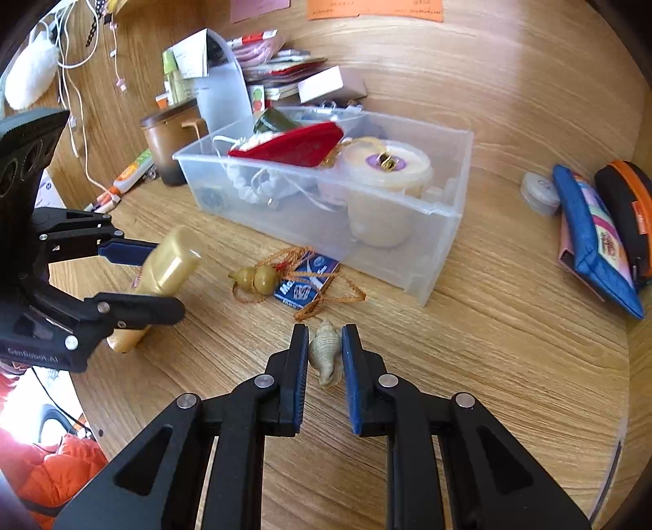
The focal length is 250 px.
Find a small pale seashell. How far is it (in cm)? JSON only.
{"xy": [324, 352], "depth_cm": 11.7}
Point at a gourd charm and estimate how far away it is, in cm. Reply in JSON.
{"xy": [255, 279], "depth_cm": 16.8}
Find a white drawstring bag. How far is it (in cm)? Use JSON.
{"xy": [253, 186], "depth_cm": 17.3}
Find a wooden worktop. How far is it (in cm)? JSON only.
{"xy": [489, 347], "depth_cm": 13.5}
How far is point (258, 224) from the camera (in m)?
0.214
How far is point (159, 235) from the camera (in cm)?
23.6
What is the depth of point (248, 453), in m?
0.049
